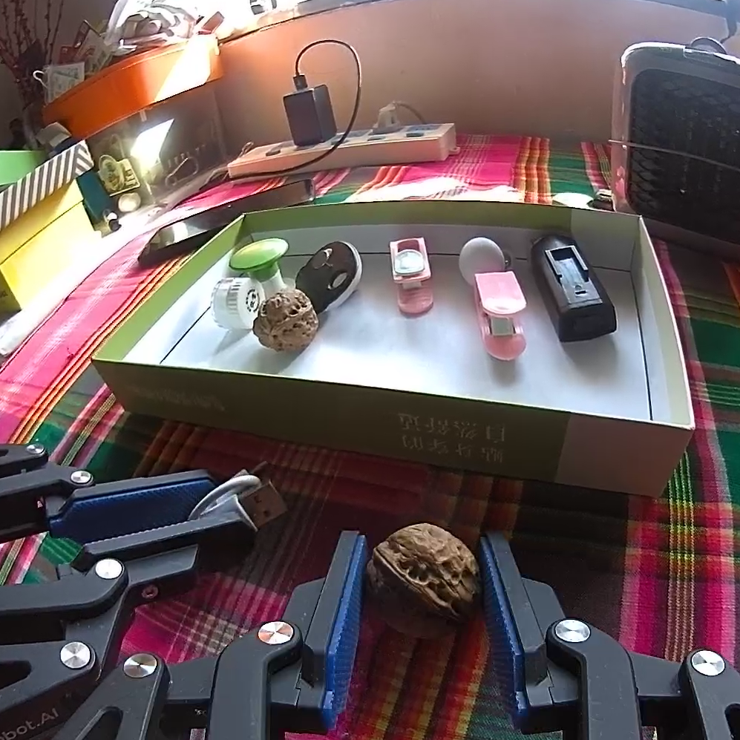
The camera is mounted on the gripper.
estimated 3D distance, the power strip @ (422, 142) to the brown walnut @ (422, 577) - 410 mm
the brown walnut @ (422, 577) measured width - 27 mm
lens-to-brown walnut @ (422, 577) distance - 104 mm
